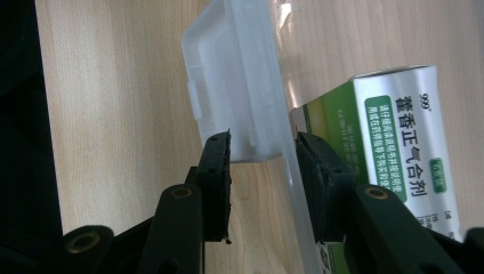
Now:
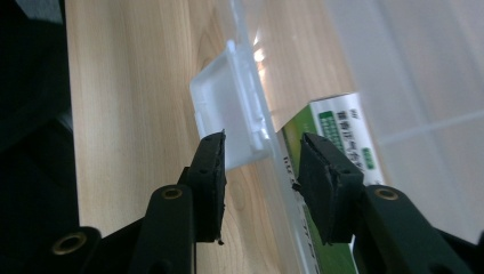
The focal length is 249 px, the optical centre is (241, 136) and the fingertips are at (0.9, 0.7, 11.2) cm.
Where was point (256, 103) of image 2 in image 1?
[264, 78]
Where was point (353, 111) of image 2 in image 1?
[424, 97]
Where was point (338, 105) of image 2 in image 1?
[400, 85]
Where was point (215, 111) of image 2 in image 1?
[215, 77]
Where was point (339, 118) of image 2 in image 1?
[400, 105]
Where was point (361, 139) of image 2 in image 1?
[430, 142]
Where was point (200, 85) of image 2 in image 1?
[195, 41]
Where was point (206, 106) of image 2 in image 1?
[203, 71]
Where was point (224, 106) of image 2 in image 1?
[224, 74]
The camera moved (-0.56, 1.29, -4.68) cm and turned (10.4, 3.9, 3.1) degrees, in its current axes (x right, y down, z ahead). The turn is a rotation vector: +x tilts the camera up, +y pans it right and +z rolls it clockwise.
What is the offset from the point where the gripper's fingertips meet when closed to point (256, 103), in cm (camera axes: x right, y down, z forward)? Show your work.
In image 1: (264, 78)
Lens distortion: small
Without the rotation = (264, 78) rotated by (-10.4, -3.9, -3.1) degrees = (245, 124)
Disparity in y = 124 - 103 = 21 px
Pixels from centre = 124 - 136 = -12 px
Depth = (focal length * move down - pixels from centre * move ahead) / disparity = (249 * 1.29 - (-12) * (-4.68)) / 21 = (321.21 - 56.16) / 21 = 265.05 / 21 = 12.6 cm
Right of the camera = (x - centre x) * depth / focal length = (256 - 241) * 12.6 / 249 = 0.8 cm
Down from the camera = (y - centre y) * depth / focal length = (103 - 136) * 12.6 / 249 = -1.7 cm
Offset = (right, down, depth) - fingertips = (0.8, -1.7, 12.6) - (0.9, 0.7, 11.2) = (-0.1, -2.4, 1.4) cm
Between the fingers? no
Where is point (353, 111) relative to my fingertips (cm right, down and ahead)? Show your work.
In image 1: (424, 97)
Lens distortion: small
Without the rotation = (424, 97) rotated by (-10.4, -3.9, -3.1) degrees = (396, 134)
Disparity in x = 396 - 353 = 43 px
Pixels from centre = 396 - 241 = 155 px
Depth = (focal length * move right - pixels from centre * move ahead) / disparity = (249 * (-0.56) - 155 * (-4.68)) / 43 = (-139.44 - (-725.4)) / 43 = 585.96 / 43 = 13.6 cm
Right of the camera = (x - centre x) * depth / focal length = (353 - 241) * 13.6 / 249 = 6.1 cm
Down from the camera = (y - centre y) * depth / focal length = (111 - 136) * 13.6 / 249 = -1.4 cm
Offset = (right, down, depth) - fingertips = (6.1, -1.4, 13.6) - (0.9, 0.7, 11.2) = (5.2, -2.1, 2.4) cm
Between the fingers? no
